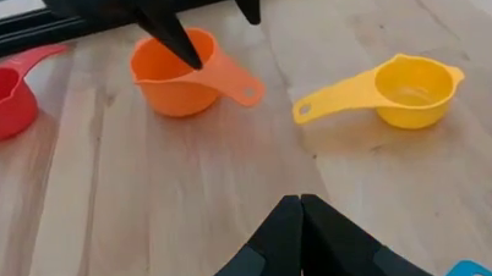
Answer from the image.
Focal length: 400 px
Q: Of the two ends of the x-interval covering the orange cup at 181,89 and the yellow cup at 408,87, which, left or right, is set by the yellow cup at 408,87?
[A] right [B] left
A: [A]
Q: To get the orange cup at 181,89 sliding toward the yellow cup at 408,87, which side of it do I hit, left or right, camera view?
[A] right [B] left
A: [B]
